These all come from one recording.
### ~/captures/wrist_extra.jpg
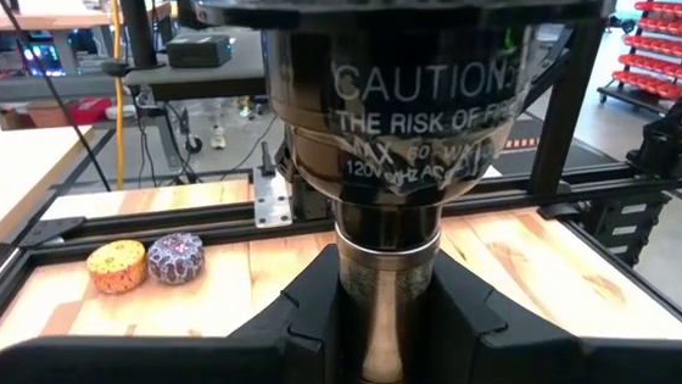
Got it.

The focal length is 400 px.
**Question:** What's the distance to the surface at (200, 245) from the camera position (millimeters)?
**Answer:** 379 millimetres

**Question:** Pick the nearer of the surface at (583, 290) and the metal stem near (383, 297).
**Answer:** the metal stem near (383, 297)

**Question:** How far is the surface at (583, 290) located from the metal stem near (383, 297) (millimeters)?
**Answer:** 384 millimetres

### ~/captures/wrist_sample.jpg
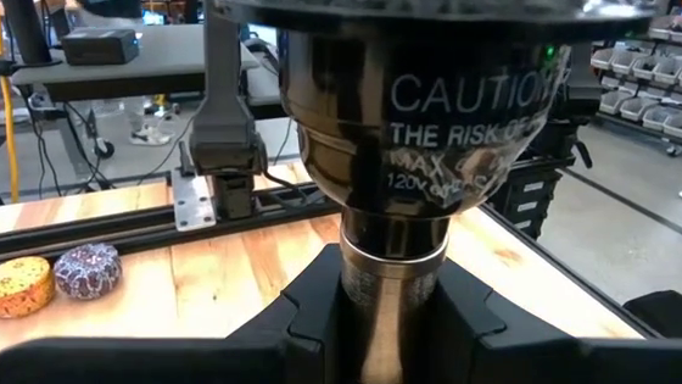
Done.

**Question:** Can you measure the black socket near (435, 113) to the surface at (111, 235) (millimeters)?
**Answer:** 413 millimetres

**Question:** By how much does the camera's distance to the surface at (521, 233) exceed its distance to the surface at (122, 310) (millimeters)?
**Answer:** 125 millimetres

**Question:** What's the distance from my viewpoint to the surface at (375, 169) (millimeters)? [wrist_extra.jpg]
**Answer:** 60 millimetres

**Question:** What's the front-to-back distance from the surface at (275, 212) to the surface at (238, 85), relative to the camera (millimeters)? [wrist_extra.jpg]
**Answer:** 106 millimetres

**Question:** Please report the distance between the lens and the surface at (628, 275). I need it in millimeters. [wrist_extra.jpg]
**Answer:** 391 millimetres

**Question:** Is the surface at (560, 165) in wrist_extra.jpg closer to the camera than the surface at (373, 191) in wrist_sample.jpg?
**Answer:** no

